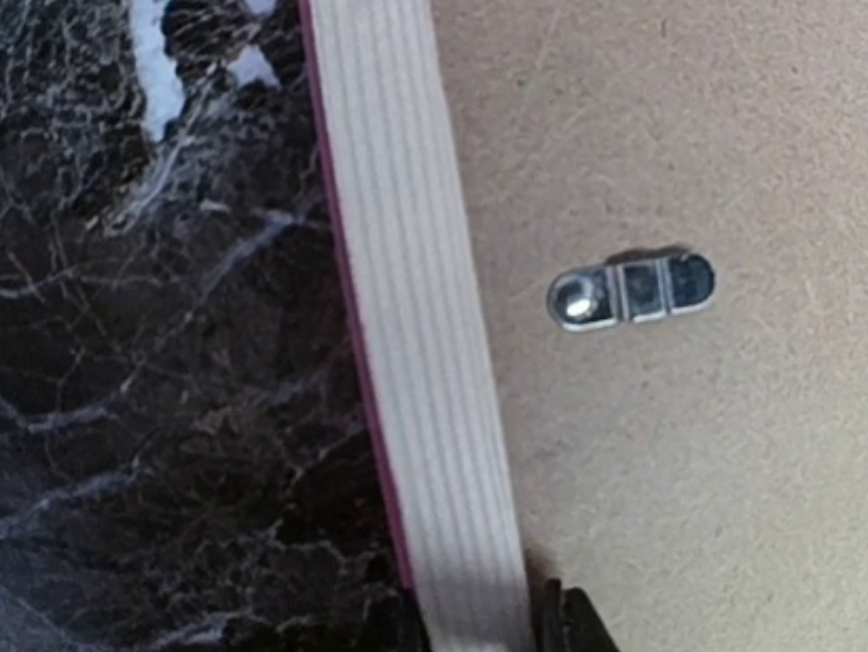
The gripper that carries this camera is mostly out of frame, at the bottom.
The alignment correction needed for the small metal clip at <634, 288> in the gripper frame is 2.1cm right and 3.9cm up.
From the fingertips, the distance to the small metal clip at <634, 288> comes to 5.2cm.
